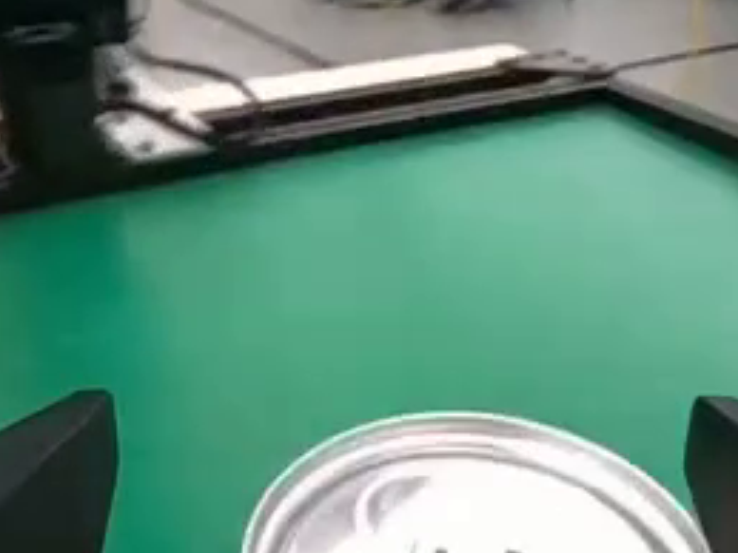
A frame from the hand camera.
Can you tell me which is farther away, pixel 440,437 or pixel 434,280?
Pixel 434,280
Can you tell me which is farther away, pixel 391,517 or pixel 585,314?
Pixel 585,314
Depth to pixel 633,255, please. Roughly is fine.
Approximately 45 centimeters
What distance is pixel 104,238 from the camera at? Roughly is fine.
Approximately 46 centimeters
